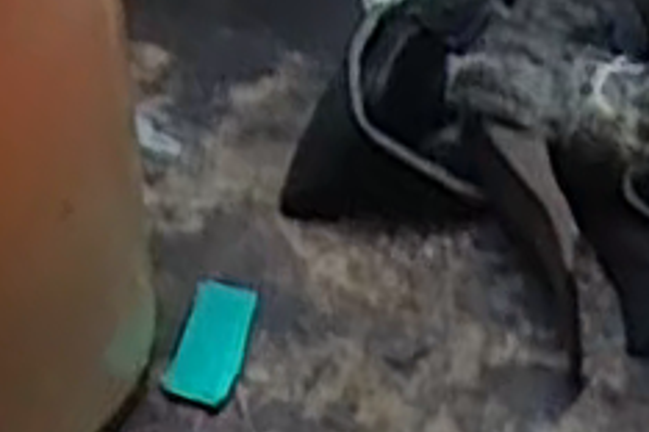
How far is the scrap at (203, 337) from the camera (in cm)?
35.2
